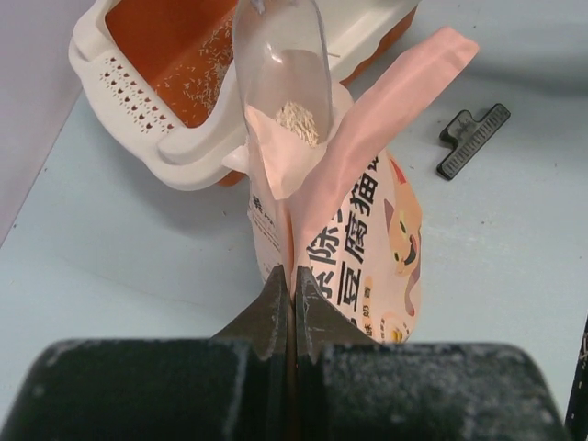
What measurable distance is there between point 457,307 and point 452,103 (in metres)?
0.232

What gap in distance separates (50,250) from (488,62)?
61.4 cm

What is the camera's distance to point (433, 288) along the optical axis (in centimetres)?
37.0

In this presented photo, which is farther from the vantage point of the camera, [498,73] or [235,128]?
[498,73]

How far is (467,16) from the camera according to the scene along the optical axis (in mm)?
439

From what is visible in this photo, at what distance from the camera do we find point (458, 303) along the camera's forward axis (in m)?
0.361

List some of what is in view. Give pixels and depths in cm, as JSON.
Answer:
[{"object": "little litter", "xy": [296, 122], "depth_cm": 20.5}]

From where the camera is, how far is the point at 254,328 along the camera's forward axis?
83 millimetres

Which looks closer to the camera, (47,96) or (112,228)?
(112,228)

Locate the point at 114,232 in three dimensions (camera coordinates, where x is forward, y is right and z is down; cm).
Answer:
(47.4, -24.3, 1.3)

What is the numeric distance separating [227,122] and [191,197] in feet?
0.533

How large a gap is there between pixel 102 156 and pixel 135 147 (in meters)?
0.191

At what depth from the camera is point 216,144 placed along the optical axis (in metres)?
0.335

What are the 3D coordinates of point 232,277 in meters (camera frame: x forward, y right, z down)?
(0.421, -0.075, 0.064)

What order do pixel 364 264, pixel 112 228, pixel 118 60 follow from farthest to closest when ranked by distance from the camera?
pixel 112 228
pixel 118 60
pixel 364 264

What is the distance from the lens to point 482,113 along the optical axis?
405 millimetres

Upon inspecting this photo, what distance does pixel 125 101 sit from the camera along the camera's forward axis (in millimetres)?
383

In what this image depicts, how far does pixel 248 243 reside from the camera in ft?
1.401
